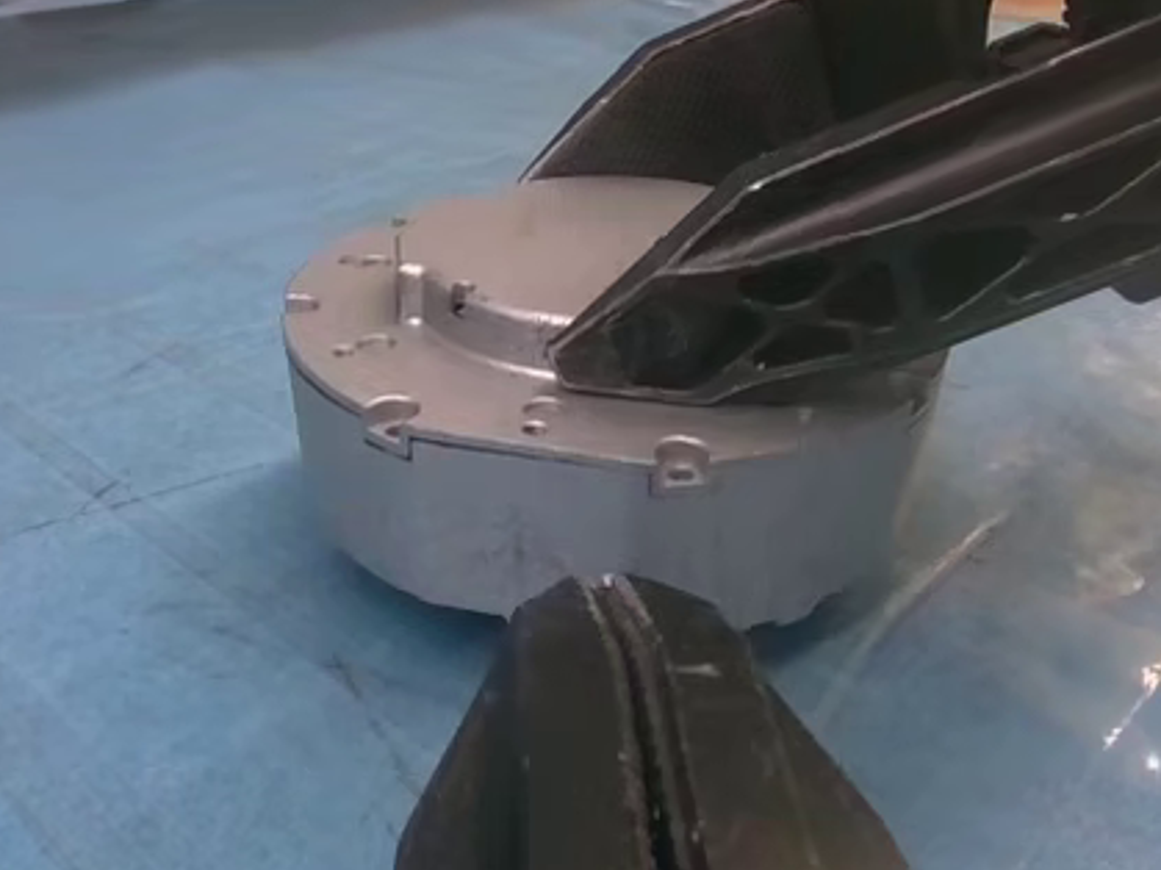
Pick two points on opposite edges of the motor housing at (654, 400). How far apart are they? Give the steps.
Actual span ≈ 7.8 cm
Edges: (291, 384), (930, 413)
Span in pixels = √((930 − 291)² + (413 − 384)²) = 640 px
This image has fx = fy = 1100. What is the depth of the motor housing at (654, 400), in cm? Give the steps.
Distance from the camera = focal length × actual span ÷ span in pixels = 1100 × 7.8 ÷ 640 = 13.4 cm
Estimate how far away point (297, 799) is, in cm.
12.6
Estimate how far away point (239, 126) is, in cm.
40.5
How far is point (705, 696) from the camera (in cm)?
7.4
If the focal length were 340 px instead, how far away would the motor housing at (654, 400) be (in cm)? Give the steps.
Distance from the camera = focal length × actual span ÷ span in pixels = 340 × 7.8 ÷ 640 = 4.1 cm
